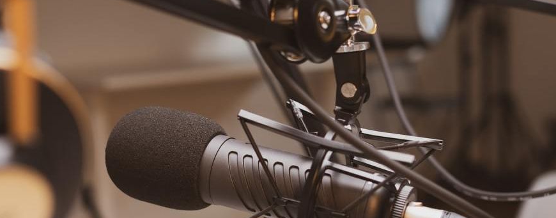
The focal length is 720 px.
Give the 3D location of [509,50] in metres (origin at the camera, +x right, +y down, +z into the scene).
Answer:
(1.25, -0.32, 3.97)

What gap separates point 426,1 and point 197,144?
2.47 m

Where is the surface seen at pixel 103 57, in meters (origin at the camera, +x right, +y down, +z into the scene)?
(-0.70, -0.21, 2.83)

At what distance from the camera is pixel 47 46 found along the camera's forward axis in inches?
103

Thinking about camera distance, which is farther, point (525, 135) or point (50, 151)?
point (525, 135)

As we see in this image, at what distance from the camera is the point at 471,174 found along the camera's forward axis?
361 centimetres

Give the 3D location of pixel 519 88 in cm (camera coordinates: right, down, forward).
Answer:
(132, -11, 400)

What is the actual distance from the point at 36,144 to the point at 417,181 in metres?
0.22

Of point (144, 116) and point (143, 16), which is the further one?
point (143, 16)

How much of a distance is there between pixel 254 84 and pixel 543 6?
7.90 feet

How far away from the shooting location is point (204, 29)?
300 centimetres

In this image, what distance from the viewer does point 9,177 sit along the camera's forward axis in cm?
31

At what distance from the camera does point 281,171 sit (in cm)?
48

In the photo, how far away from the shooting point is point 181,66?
9.79 feet

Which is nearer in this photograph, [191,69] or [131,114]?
[131,114]

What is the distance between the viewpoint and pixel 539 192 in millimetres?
573

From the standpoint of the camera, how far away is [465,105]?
388cm

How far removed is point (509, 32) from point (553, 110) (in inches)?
18.8

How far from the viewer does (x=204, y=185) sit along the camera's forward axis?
0.51m

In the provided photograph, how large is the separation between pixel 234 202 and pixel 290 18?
0.47 feet

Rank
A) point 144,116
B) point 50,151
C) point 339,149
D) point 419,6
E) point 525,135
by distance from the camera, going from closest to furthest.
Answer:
point 50,151 < point 339,149 < point 144,116 < point 419,6 < point 525,135

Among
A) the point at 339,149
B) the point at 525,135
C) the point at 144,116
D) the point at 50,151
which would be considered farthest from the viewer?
the point at 525,135

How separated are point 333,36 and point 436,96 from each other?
3.63 meters
